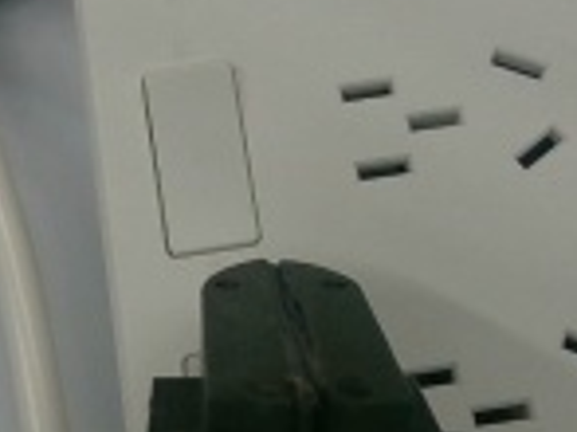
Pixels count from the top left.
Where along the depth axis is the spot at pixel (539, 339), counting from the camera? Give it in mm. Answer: That's 122 millimetres.
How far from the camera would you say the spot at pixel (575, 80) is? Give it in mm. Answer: 135 millimetres from the camera.
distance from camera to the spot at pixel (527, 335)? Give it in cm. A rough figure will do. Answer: The depth is 12 centimetres.
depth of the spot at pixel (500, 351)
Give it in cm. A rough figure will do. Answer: Around 12 centimetres.
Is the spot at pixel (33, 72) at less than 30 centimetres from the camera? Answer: Yes
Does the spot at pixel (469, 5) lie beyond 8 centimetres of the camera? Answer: Yes
